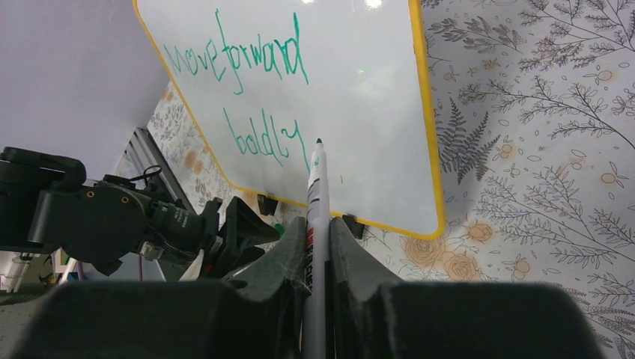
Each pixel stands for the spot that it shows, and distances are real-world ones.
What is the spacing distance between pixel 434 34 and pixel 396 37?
0.667 ft

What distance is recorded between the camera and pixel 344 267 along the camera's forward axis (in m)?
0.087

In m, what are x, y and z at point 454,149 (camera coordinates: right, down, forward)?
(0.140, -0.035, 0.338)

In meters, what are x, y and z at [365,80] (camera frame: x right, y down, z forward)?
(0.034, -0.078, 0.246)

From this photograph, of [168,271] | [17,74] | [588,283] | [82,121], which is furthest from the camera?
[82,121]

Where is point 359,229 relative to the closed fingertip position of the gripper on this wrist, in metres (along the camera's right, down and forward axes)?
(0.044, 0.034, 0.218)

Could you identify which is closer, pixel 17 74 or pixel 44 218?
pixel 44 218

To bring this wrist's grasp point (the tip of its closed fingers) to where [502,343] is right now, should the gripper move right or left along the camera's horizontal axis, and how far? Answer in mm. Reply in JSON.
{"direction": "right", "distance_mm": 18}

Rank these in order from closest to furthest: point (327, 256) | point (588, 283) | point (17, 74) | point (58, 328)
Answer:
1. point (58, 328)
2. point (327, 256)
3. point (588, 283)
4. point (17, 74)

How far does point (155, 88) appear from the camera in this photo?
2.755 feet

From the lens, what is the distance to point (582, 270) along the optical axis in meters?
0.256

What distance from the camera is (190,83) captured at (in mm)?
403

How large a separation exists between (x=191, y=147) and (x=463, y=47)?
0.532 meters

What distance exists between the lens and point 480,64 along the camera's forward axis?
0.338 metres

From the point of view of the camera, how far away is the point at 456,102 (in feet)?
1.133

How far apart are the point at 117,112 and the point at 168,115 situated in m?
0.169

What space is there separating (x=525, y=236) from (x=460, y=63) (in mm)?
192

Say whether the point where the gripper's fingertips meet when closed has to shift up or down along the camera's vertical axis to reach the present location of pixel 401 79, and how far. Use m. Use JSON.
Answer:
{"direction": "up", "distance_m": 0.091}

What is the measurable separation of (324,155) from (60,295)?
144 mm

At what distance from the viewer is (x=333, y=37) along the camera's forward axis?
0.241m

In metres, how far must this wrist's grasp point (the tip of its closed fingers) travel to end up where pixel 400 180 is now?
0.152

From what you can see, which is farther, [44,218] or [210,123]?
[210,123]

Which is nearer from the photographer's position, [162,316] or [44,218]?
[162,316]

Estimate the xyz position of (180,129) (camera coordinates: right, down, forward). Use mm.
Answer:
(-307, -118, 709)

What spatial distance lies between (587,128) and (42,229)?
0.436m

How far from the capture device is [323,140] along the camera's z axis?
1.032ft

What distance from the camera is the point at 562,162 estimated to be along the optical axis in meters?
0.278
